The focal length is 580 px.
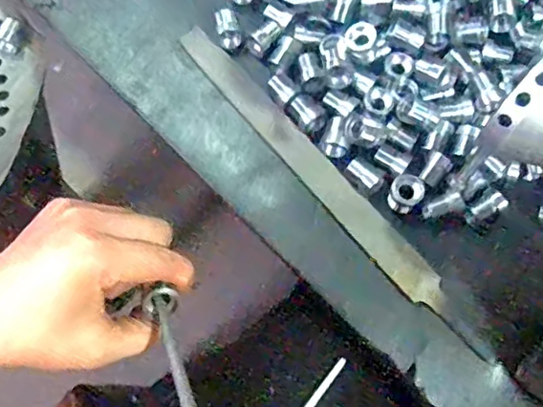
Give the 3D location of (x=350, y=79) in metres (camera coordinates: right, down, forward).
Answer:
(0.054, -0.084, 0.397)

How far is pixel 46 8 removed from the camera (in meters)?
0.45

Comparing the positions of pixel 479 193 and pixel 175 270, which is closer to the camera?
pixel 175 270

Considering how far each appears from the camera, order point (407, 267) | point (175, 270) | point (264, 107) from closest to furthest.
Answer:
1. point (175, 270)
2. point (407, 267)
3. point (264, 107)

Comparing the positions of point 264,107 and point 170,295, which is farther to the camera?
point 264,107

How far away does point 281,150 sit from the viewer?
0.40 meters

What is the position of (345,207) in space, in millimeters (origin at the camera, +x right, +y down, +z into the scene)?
(49, 3, 386)

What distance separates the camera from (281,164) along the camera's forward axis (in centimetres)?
40.2

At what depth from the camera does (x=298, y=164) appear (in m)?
0.40

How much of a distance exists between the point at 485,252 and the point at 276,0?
0.23 meters

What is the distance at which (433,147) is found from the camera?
0.38 metres

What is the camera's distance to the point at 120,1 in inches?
17.51

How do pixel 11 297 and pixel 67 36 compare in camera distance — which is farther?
pixel 67 36

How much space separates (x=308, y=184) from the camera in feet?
1.30

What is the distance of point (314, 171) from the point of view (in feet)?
1.30

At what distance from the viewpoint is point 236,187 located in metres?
0.40

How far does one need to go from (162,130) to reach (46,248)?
0.545ft

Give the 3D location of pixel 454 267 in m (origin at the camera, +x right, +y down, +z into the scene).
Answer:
(0.118, 0.042, 0.376)

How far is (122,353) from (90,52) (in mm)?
242

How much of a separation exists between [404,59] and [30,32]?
1.007ft

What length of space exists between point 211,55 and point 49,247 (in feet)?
0.70

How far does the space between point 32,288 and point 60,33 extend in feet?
0.83

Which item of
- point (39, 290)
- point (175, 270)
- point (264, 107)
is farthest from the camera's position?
point (264, 107)
